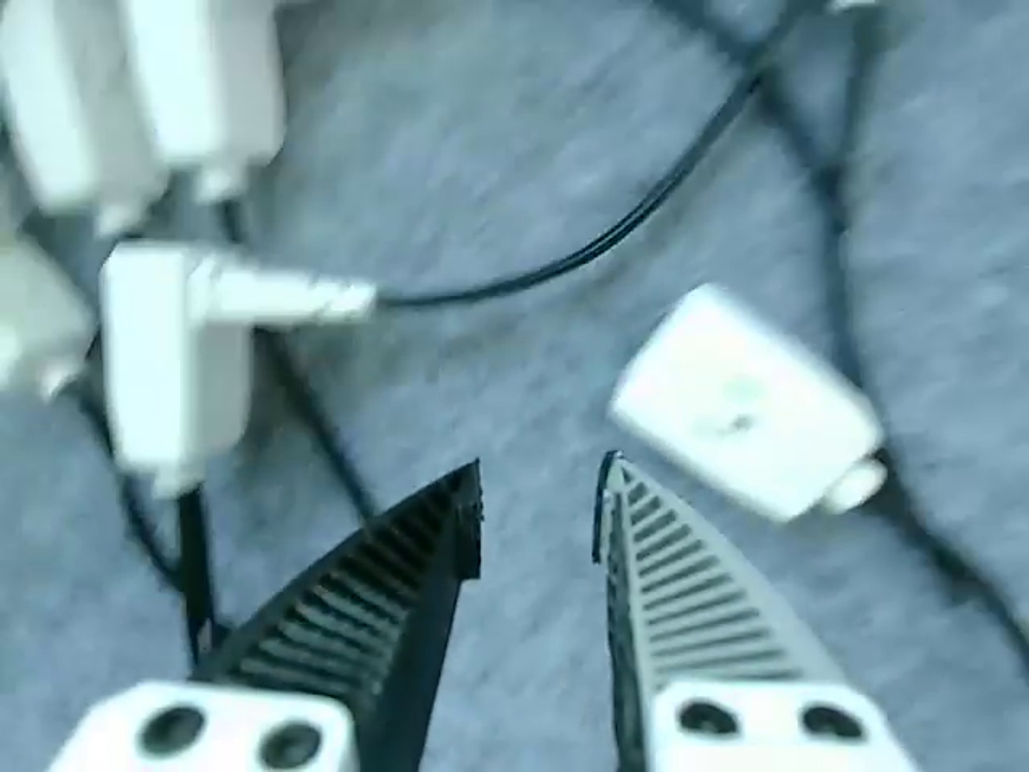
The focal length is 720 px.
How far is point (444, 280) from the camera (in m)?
0.186
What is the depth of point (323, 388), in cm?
20.0
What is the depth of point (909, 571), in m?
0.173
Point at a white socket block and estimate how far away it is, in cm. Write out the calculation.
Position in the image: (748, 404)
Edge pixels: (648, 339), (868, 496)
Size in the image = sqrt((868 - 648)^2 + (496 - 339)^2) = 270 px
Real size ≈ 6.0 cm
Depth = focal length * real size / size in the image = 720 * 6.0 / 270 = 16.0 cm
